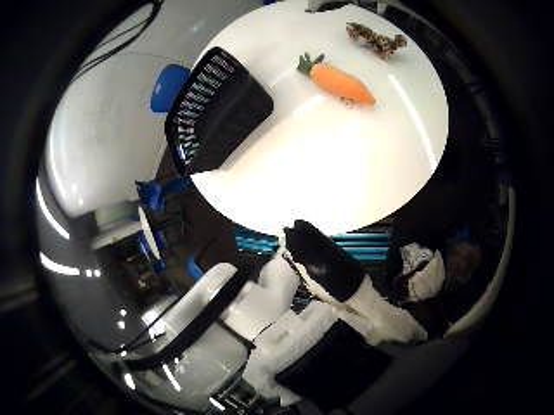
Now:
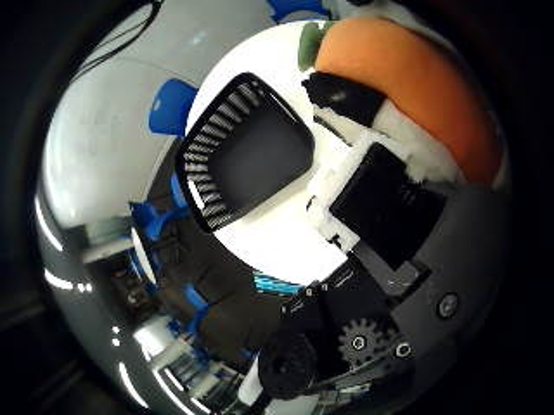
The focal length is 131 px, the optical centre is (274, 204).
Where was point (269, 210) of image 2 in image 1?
[239, 156]
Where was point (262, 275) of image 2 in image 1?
[242, 231]
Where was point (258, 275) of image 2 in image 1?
[239, 232]
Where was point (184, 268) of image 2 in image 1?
[188, 245]
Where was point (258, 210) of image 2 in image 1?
[233, 157]
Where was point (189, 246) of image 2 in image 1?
[193, 222]
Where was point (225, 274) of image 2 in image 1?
[226, 248]
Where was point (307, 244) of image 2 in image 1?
[271, 187]
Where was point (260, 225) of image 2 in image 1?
[232, 173]
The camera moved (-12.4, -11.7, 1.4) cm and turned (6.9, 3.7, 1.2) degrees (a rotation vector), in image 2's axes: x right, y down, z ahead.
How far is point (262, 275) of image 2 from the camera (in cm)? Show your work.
In image 1: (242, 231)
Lens distortion: too large to triangulate
Depth by eye ≈ 51.7 cm
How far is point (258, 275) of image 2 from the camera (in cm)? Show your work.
In image 1: (239, 232)
Lens distortion: too large to triangulate
Depth by eye ≈ 52.3 cm
